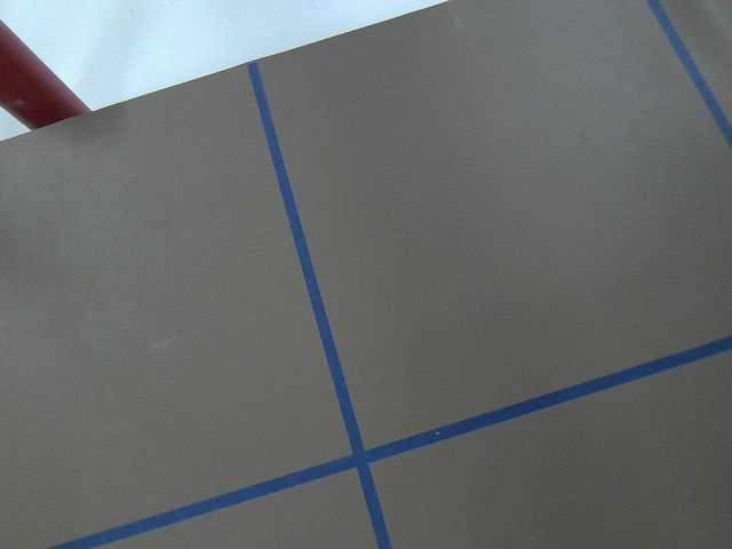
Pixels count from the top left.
Of the spot at pixel x=198, y=488 and the spot at pixel x=154, y=164, which one is farther from the camera?
The spot at pixel x=154, y=164, it's more distant.
